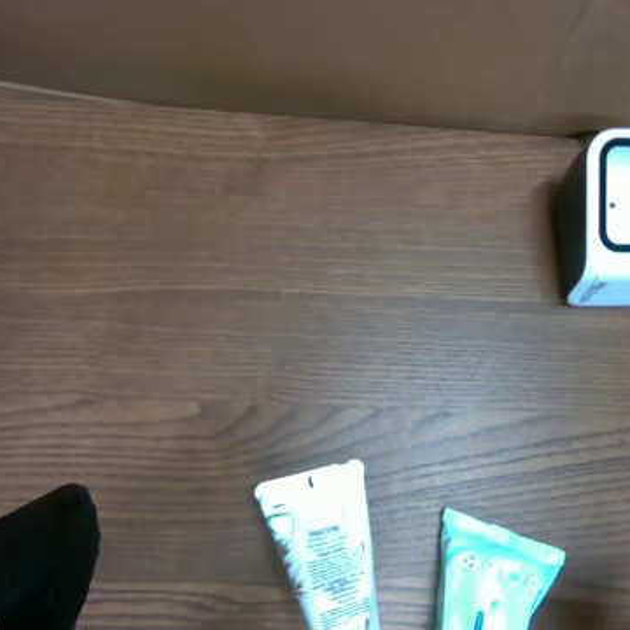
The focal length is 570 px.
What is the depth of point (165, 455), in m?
0.405
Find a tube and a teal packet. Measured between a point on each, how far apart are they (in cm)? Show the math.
Tube: pixel (310, 501), depth ≈ 38.4 cm
Teal packet: pixel (501, 567), depth ≈ 38.8 cm
Difference across the image ≈ 13.8 cm
Depth difference = 38.8 − 38.4 = 0.4 cm
Straight-line distance = √(difference across the image² + depth difference²) = √(13.8² + 0.4²) = 13.8 cm
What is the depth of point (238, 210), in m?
0.469
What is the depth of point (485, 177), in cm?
50.7
